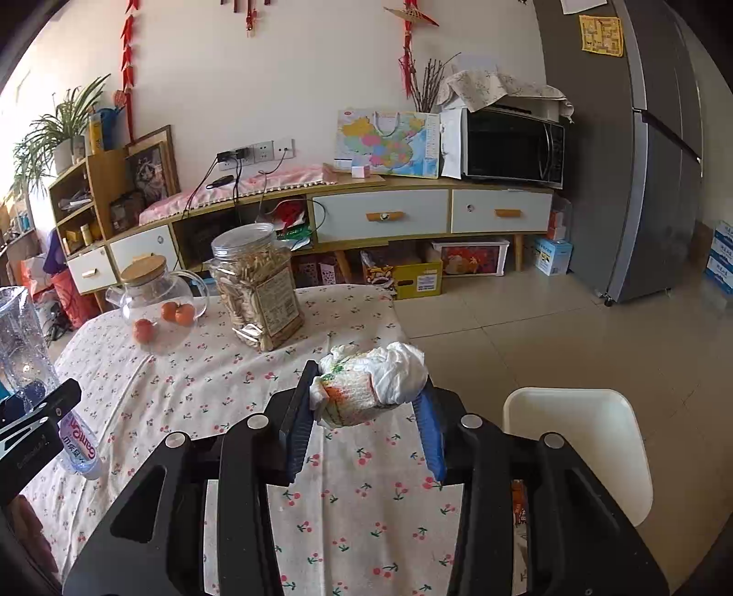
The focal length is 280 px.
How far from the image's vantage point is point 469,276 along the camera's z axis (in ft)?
3.70

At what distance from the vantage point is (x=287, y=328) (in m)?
0.38

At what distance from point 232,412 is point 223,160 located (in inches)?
42.65

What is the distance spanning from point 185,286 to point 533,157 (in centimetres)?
112.7

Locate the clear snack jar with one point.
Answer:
(257, 284)

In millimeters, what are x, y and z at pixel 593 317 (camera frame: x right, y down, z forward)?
(866, 71, 823)

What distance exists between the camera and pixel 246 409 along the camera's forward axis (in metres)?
0.28

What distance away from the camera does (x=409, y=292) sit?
1.01 m

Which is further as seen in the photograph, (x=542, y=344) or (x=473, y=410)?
(x=542, y=344)

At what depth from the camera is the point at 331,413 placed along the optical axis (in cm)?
10.3

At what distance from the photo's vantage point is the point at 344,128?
38.90 inches

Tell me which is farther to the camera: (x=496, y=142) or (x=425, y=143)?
(x=425, y=143)

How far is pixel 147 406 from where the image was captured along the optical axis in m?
0.27

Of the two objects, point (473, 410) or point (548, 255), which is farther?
point (548, 255)

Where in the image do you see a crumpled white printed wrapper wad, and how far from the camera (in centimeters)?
(370, 385), 10.4 centimeters

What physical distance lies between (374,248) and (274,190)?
1.391 feet

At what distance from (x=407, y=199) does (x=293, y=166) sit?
514mm

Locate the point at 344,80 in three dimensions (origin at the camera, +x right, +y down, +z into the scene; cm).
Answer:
(-9.0, -88.8, 88.9)

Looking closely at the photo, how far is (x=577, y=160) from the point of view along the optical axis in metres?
0.86
